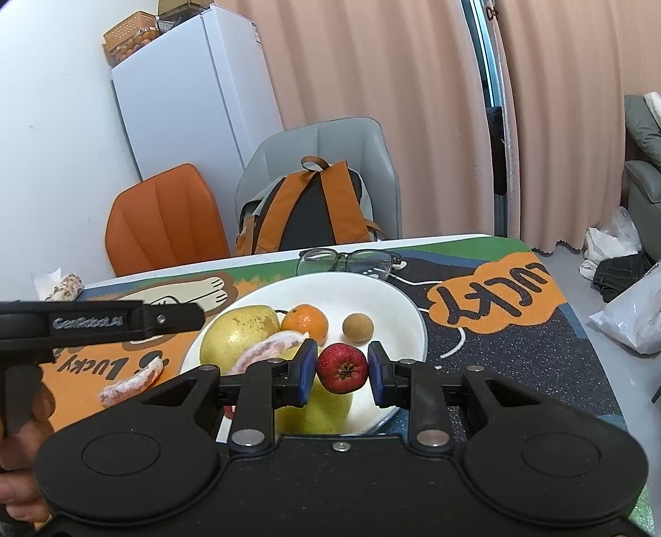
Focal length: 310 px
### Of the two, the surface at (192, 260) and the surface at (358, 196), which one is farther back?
surface at (192, 260)

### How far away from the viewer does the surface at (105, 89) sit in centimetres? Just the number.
88.9

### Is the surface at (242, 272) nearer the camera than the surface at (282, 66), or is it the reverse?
surface at (242, 272)

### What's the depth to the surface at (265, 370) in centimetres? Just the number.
9.2

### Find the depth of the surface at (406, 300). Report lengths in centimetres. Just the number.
25.3

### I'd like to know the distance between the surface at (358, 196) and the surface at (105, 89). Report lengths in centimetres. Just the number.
117.5

